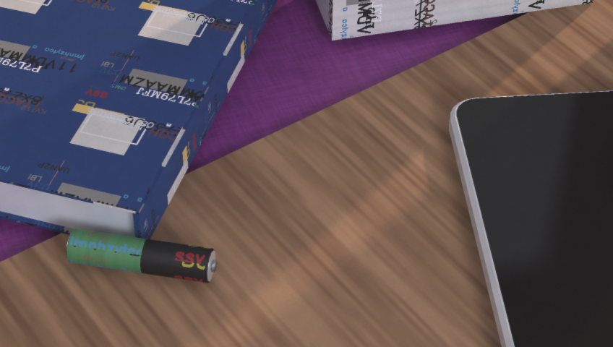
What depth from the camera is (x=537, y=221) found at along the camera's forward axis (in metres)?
0.427

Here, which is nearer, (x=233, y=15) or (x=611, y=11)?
(x=233, y=15)

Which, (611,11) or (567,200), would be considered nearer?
(567,200)

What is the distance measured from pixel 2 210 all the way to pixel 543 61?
197 millimetres

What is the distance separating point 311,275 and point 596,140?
0.107 metres

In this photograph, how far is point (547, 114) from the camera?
46.3 centimetres

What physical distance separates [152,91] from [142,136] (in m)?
0.022

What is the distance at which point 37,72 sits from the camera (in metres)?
0.461

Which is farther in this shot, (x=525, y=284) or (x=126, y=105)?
(x=126, y=105)

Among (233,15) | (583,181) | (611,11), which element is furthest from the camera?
(611,11)

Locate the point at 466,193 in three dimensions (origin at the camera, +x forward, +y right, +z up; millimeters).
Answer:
(441, 51, -6)

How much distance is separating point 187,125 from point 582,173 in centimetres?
12.8

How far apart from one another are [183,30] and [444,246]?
0.398ft

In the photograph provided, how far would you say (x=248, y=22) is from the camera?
1.599ft

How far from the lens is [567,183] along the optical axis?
0.439m

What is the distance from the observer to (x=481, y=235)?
0.424 meters

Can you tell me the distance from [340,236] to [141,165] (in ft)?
0.216

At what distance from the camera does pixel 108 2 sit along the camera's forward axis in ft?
1.602

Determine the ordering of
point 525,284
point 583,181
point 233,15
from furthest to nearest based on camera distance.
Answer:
point 233,15, point 583,181, point 525,284

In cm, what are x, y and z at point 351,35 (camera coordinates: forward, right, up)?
(50.2, 1.6, 5.0)

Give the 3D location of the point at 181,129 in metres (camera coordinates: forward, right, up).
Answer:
(0.442, -0.040, 0.014)

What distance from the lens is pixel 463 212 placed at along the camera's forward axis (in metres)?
0.441

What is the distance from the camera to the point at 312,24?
0.514 metres
